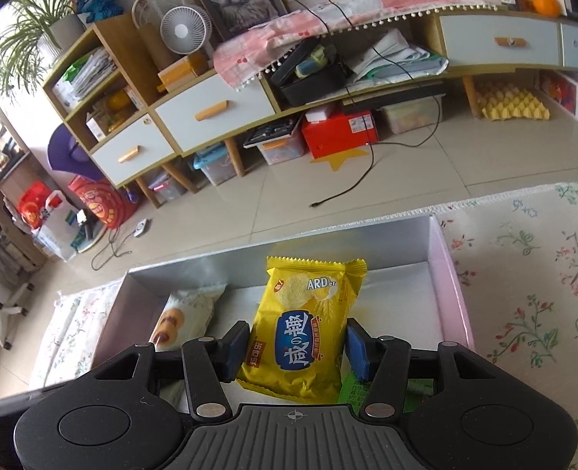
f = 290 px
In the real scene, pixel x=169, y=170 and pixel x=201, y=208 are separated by 8.2 inches, point to point.
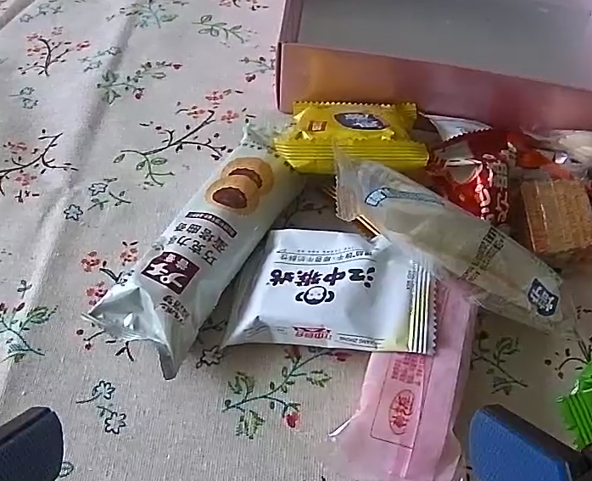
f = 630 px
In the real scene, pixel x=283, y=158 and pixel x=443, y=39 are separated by 8.0 inches, point to point.
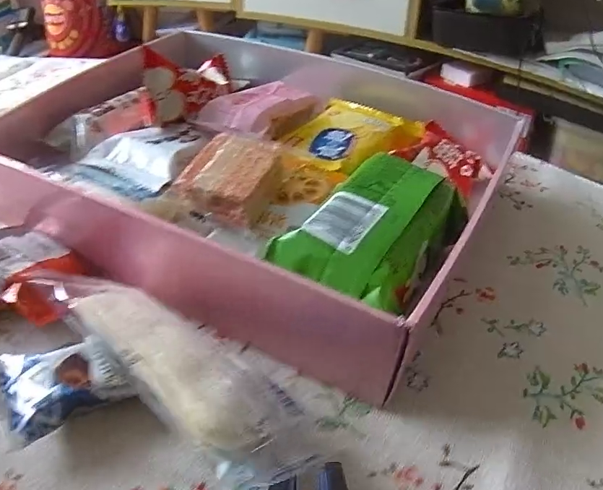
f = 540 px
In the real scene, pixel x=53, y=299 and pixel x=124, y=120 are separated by 6.0 inches, point to point.
